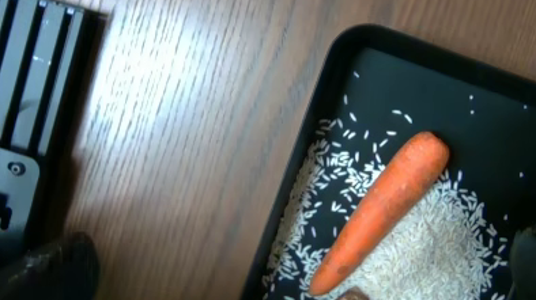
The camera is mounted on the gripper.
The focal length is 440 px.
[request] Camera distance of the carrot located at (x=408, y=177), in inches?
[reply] Roughly 10.9 inches.
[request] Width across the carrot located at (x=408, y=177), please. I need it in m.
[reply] I'd say 0.026 meters.
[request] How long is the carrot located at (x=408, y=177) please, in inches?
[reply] Roughly 5.3 inches.
